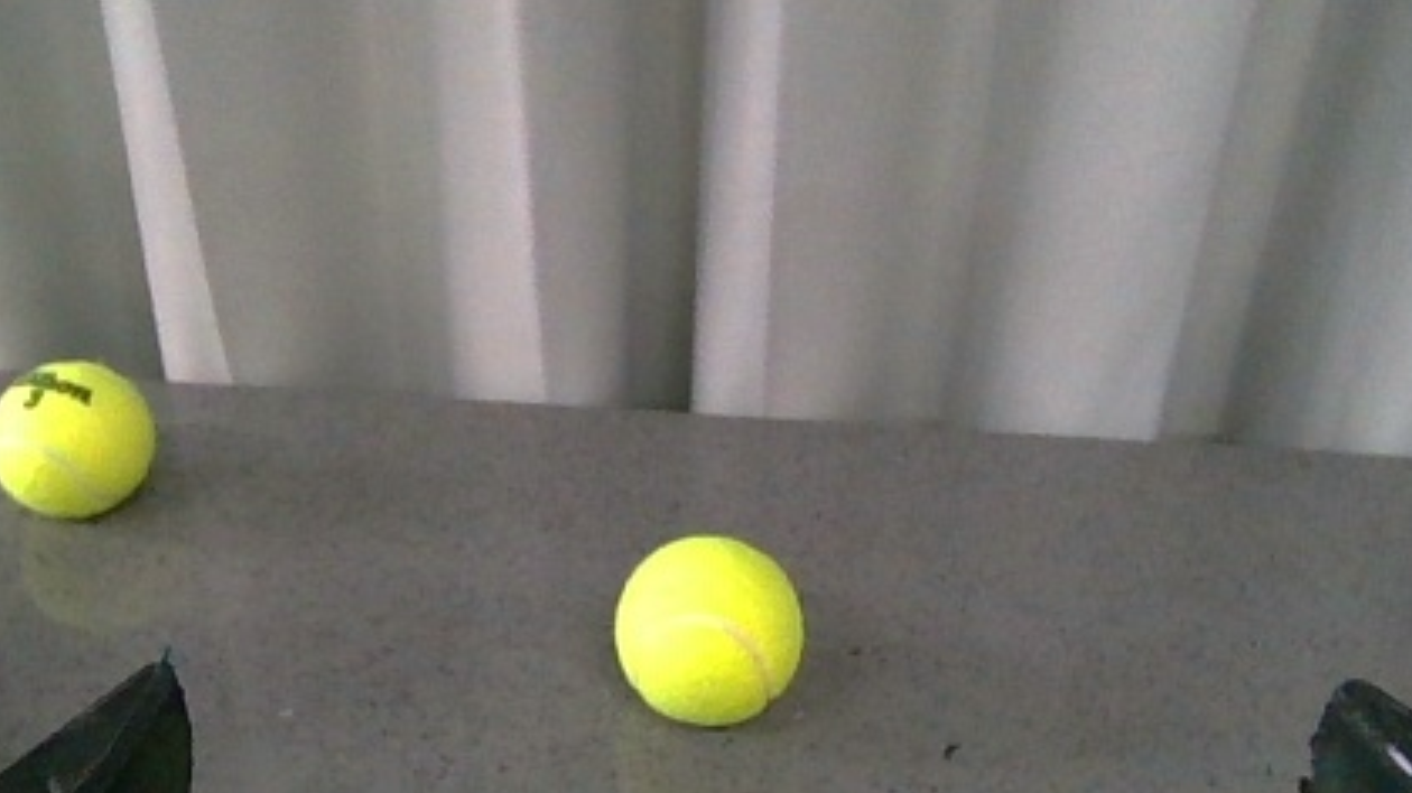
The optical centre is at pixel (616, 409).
Input: Assuming the axes x right, y down, z forward, what is the location of the yellow ball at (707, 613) in mm relative to the camera?
Output: [31, 70, 459]
